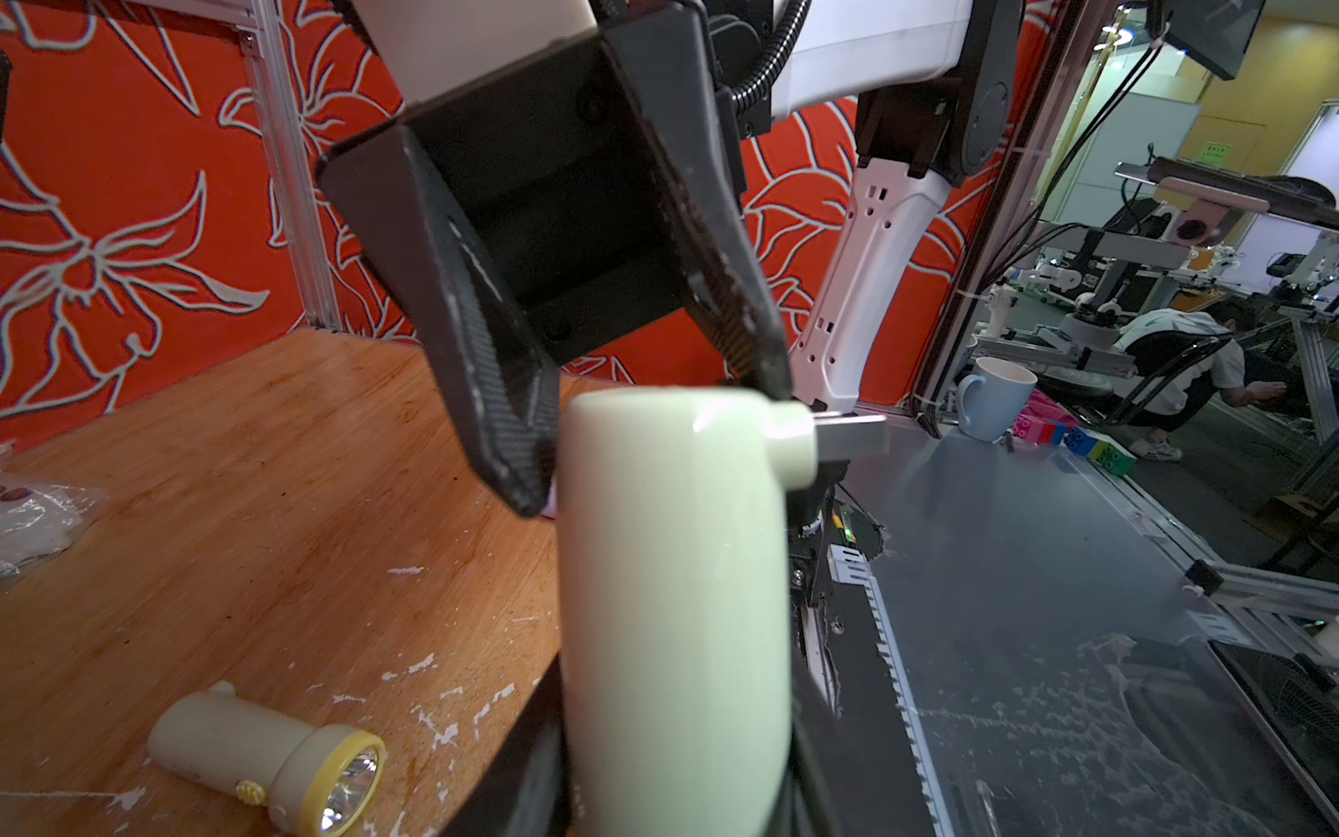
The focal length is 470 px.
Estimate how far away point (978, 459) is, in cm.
67.9
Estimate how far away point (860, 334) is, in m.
0.406
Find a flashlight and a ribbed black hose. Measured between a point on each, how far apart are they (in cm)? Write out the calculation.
Flashlight: at (295, 768), depth ~ 24.4 cm
Ribbed black hose: at (778, 47), depth ~ 20.8 cm
Gap across the image ~ 40.7 cm
Depth gap = 24.4 - 20.8 = 3.6 cm
Total distance = sqrt(gap across the image**2 + depth gap**2) = sqrt(40.7**2 + 3.6**2) = 40.9 cm
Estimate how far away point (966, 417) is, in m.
0.722
